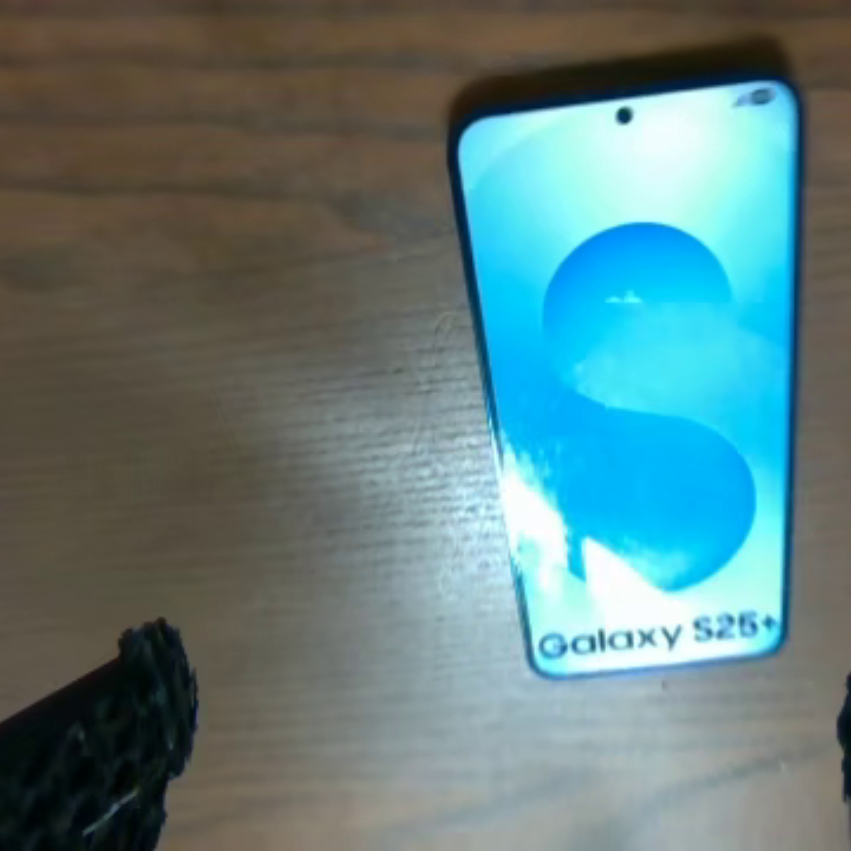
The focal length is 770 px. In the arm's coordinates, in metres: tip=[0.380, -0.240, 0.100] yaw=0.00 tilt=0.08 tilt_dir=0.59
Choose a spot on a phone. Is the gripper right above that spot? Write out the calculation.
Phone: pixel (622, 190)
Where the gripper would land: (485, 398)
Offset right in the image: about 0.031 m
Offset up in the image: about 0.049 m
Image right, in the arm's axes = (cos(yaw), sin(yaw)) = (cos(0.00), sin(0.00)) = (1.000, 0.000)
Image up, in the arm's axes = (-sin(yaw), cos(yaw)) = (0.000, 1.000)
Move = offset right * image right + offset up * image up = 0.031 * (1.000, 0.000) + 0.049 * (0.000, 1.000) = (0.031, 0.049) m
Target = tip + move = (0.380, -0.240) + (0.031, 0.049) = (0.411, -0.191) m
Length of the move = sqrt(0.031^2 + 0.049^2) = 0.058 m
Lined up (within 0.02 m)? 0.058 >= 0.02, so no
